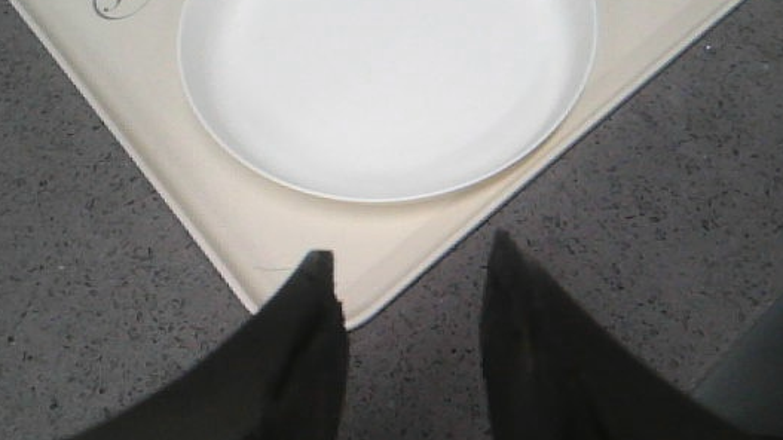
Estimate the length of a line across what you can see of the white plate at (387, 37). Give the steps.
True span ~ 18.2 cm
Edge pixels: (180, 37), (595, 37)
Span in pixels = 595 - 180 = 415 px
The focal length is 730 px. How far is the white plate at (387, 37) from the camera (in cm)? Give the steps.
Depth = focal length * true span / span in pixels = 730 * 18.2 / 415 = 32.0 cm
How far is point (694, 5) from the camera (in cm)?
34.3
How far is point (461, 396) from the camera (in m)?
0.258
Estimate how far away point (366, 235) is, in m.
0.291
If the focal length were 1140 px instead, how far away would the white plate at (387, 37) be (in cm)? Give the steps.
Depth = focal length * true span / span in pixels = 1140 * 18.2 / 415 = 50.0 cm
